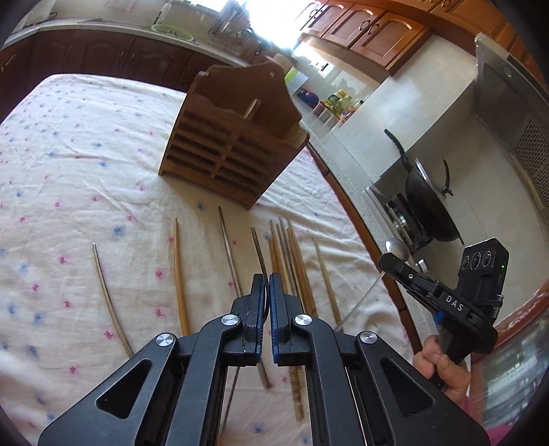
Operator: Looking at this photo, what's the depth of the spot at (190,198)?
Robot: 25.3 centimeters
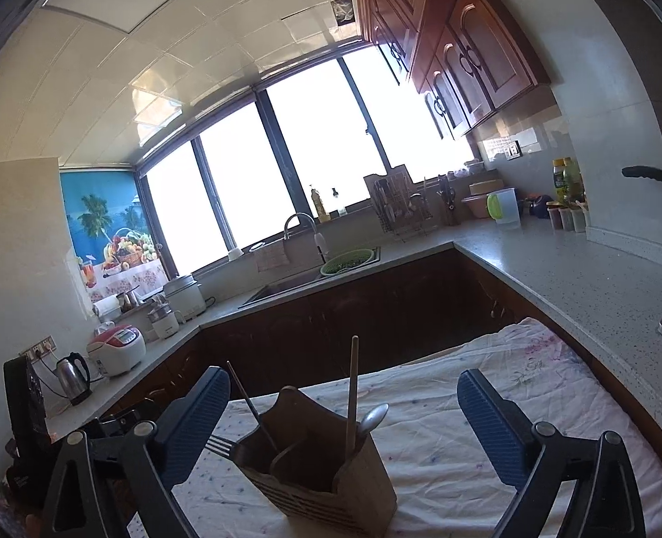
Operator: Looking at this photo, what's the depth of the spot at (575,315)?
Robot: 33.0 centimeters
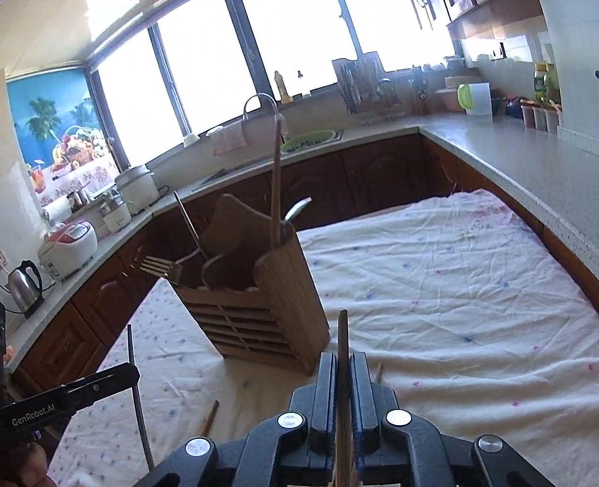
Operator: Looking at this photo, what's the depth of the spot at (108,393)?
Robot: 16.3 centimeters
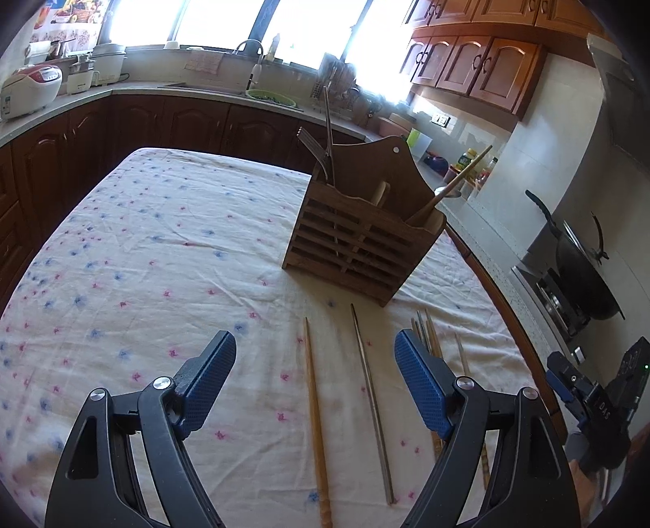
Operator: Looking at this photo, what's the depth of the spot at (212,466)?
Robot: 12.1 centimeters
